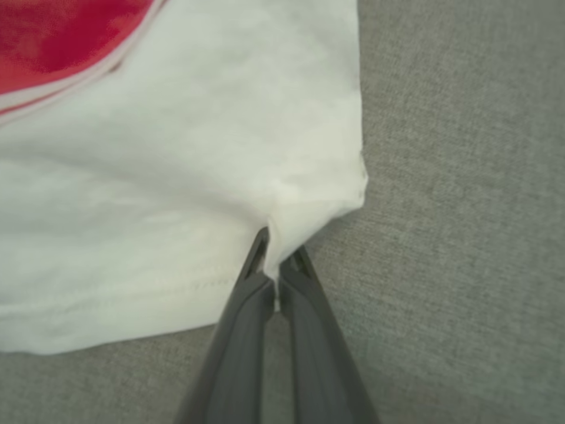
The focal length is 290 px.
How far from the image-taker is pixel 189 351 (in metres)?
0.090

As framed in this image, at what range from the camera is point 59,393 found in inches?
3.49

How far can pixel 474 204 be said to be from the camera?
99mm

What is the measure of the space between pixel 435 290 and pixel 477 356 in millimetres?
23

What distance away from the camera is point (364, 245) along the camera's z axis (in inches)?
3.77

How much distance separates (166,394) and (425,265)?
0.092 m

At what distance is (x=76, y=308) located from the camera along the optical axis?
86 mm

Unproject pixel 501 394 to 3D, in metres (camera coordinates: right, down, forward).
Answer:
(0.067, 0.056, 0.090)

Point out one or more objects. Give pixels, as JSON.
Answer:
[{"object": "garment", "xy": [154, 177]}]

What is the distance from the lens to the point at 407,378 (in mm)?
90

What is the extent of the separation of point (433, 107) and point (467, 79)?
1.9 cm

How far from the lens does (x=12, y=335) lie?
0.280 feet

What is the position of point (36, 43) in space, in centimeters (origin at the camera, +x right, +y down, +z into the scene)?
(-7.7, -5.3, 8.3)

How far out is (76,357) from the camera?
0.090m

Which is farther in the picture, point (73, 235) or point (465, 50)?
point (465, 50)

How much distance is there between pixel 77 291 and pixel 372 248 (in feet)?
0.310

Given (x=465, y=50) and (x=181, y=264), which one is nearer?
(x=181, y=264)
